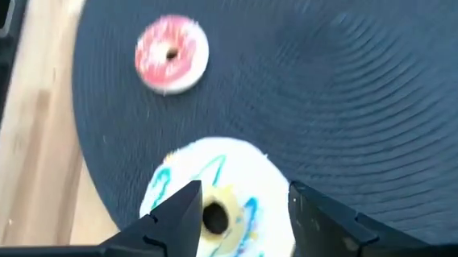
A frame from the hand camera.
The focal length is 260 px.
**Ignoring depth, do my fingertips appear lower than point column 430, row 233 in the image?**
no

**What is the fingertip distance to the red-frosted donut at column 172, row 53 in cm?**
9.8 centimeters

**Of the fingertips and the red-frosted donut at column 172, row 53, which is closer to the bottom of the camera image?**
the fingertips

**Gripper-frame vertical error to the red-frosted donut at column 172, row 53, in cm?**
5.2 centimeters up

